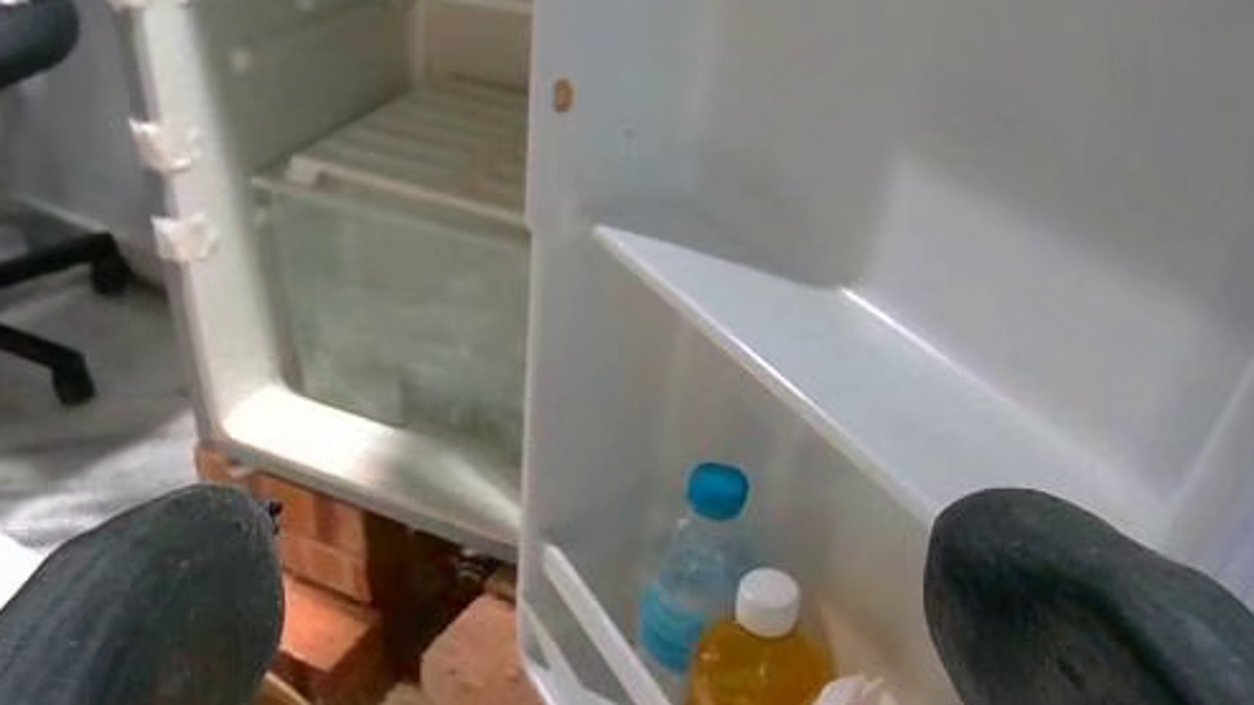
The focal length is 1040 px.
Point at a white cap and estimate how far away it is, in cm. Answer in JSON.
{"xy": [771, 599], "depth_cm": 49.4}
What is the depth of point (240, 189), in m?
0.870
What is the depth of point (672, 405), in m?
0.570
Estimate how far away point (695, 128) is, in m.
0.483
